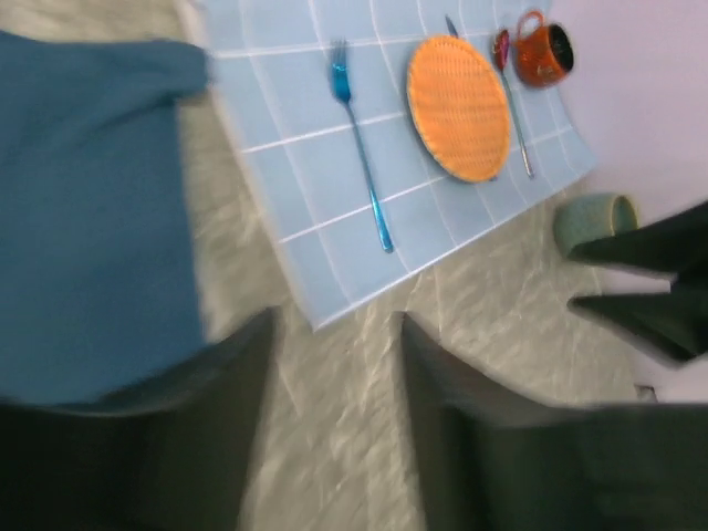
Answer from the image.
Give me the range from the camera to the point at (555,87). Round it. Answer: 0.70 metres
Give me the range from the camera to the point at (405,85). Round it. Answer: 0.49 metres
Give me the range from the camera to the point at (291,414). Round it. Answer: 0.37 metres
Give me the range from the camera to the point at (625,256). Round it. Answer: 0.31 metres
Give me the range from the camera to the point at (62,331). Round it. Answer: 0.28 metres
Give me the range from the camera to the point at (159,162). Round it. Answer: 0.32 metres
